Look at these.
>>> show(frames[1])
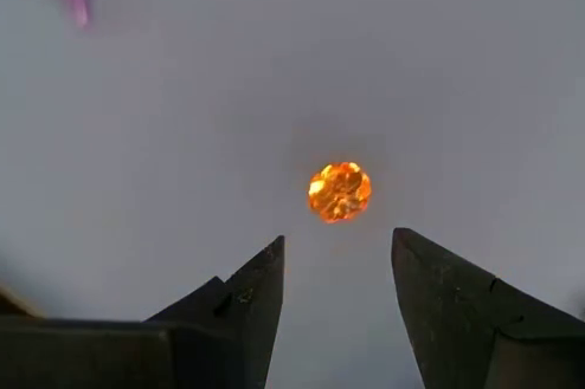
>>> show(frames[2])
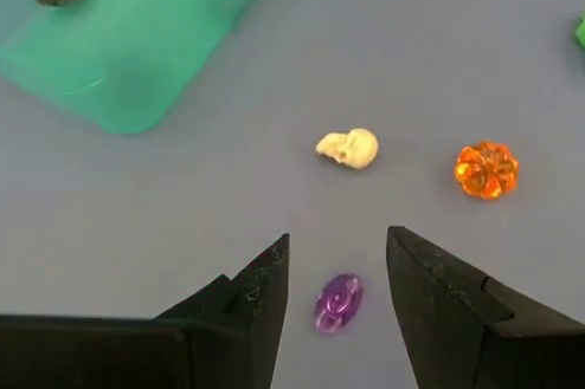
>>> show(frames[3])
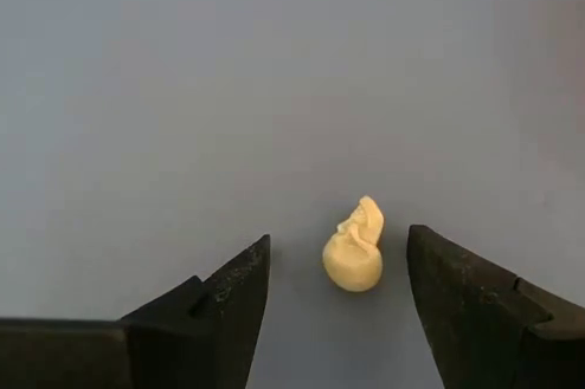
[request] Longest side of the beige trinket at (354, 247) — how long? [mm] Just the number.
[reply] 21
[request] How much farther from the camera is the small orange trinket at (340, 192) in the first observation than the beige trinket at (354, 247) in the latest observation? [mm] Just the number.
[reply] 53
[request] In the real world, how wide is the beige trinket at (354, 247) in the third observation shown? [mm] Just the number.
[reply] 14
